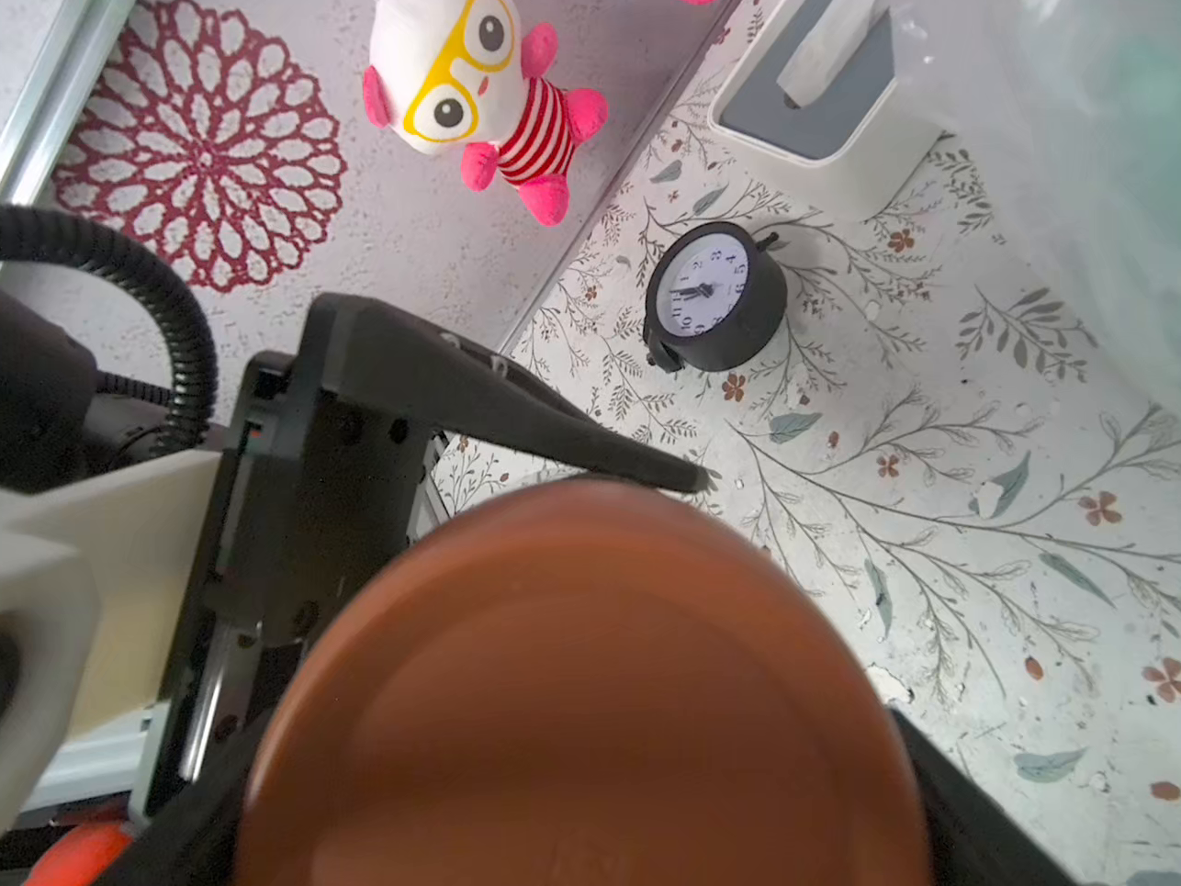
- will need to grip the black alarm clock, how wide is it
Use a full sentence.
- A grasp on the black alarm clock requires a jaw opening of about 3.6 in.
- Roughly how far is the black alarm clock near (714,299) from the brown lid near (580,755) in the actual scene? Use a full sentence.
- Measured point to point, the black alarm clock near (714,299) and the brown lid near (580,755) are 14.0 in apart.
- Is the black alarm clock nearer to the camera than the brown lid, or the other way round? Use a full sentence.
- Measured from the camera, the closer of the brown lid and the black alarm clock is the brown lid.
